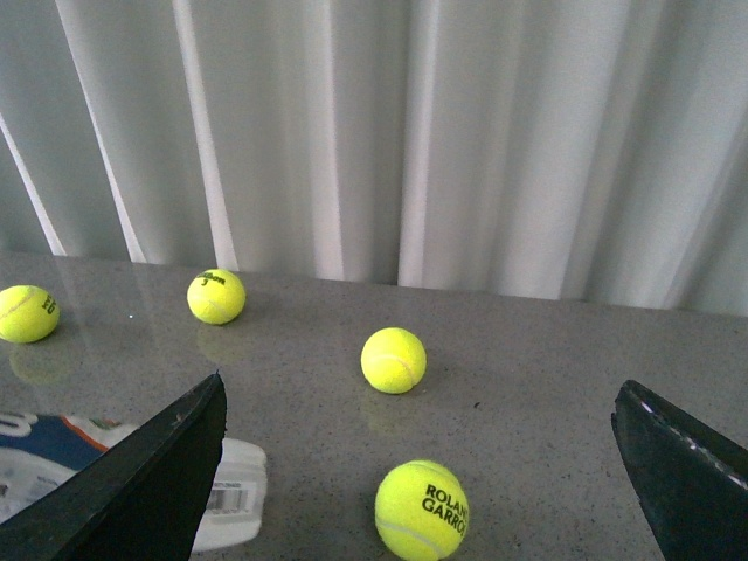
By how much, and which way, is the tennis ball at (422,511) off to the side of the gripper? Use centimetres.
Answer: right: 2.3
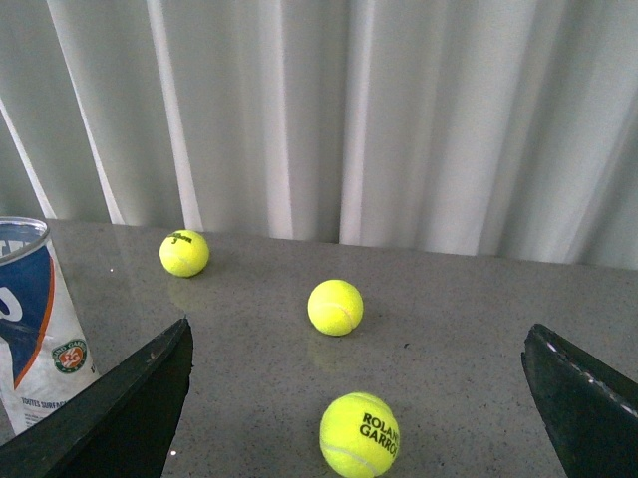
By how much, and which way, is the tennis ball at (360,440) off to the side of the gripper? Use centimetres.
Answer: right: 2.3
